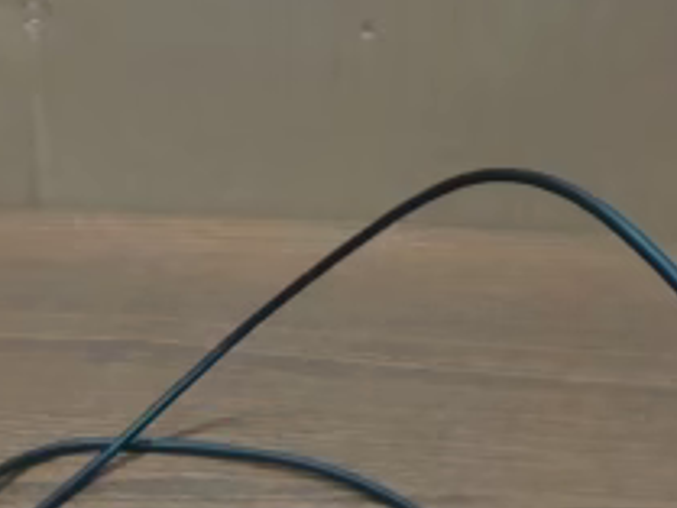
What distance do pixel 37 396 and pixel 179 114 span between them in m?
0.22

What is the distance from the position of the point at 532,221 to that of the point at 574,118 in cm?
6.6

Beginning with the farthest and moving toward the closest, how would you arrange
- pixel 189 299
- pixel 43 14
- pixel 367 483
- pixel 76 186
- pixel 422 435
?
1. pixel 76 186
2. pixel 43 14
3. pixel 189 299
4. pixel 422 435
5. pixel 367 483

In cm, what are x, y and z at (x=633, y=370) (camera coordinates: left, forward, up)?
(-13.4, 50.3, -5.4)

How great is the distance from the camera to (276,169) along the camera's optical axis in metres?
0.63

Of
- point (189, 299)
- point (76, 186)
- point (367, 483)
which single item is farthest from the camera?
point (76, 186)

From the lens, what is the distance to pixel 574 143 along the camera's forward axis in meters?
0.62

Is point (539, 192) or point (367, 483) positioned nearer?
point (367, 483)

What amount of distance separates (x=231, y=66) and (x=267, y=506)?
293mm

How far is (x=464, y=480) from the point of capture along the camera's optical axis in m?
0.42

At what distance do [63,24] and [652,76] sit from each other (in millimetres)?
333

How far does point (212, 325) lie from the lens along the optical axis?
1.691 feet

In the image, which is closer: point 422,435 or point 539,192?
point 422,435

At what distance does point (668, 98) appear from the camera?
614 millimetres

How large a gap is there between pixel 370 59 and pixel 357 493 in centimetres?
28.2

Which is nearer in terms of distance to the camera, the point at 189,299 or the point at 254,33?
the point at 189,299

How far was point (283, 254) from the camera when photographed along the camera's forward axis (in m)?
0.59

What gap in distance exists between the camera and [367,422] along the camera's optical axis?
44.9 centimetres

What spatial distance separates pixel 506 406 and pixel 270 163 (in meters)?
0.23

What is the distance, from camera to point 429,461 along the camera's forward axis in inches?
16.86

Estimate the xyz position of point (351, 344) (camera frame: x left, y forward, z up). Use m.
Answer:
(-0.005, 0.507, -0.043)

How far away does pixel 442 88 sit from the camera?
61.0 cm

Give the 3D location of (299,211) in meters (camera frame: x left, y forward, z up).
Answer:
(0.025, 0.641, 0.025)
